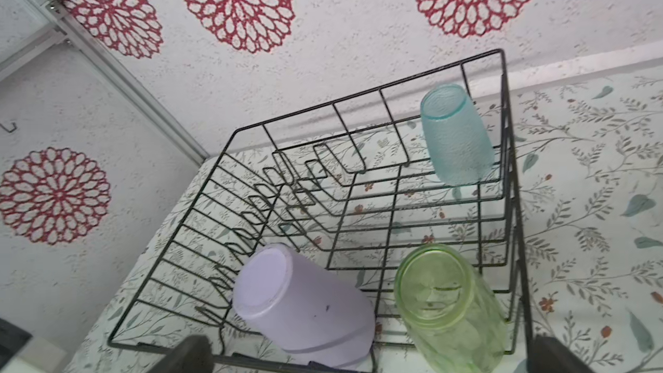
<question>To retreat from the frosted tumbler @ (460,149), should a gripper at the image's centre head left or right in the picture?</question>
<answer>left</answer>
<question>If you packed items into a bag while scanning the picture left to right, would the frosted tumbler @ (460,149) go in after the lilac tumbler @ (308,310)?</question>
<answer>yes</answer>
